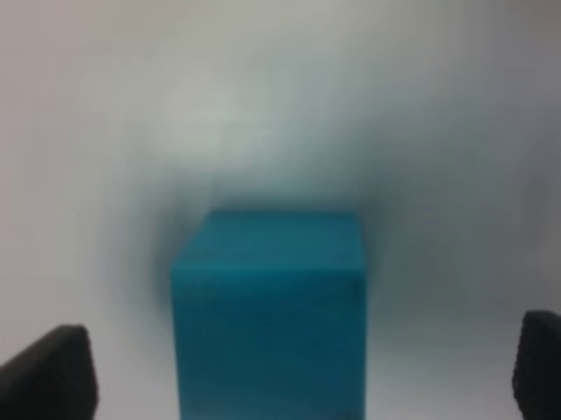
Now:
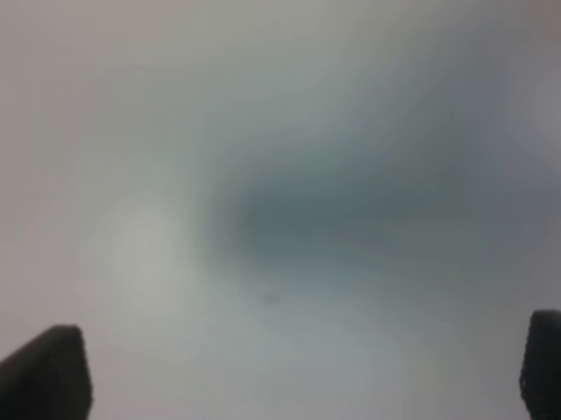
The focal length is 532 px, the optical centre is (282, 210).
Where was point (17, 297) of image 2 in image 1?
out of view
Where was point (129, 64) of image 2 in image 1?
out of view
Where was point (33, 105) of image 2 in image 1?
out of view
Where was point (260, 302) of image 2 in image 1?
out of view
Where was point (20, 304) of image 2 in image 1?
out of view
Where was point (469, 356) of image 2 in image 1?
out of view
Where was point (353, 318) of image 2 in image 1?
out of view
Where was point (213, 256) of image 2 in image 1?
out of view
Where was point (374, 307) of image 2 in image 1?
out of view
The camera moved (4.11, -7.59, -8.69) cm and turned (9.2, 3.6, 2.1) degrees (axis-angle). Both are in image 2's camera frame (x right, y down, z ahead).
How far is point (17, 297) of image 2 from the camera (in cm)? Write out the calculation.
Same point in image 1: out of view, so can't triangulate
Depth ≈ 19.2 cm
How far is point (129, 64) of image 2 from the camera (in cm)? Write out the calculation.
Same point in image 1: out of view, so can't triangulate
Depth ≈ 18.3 cm
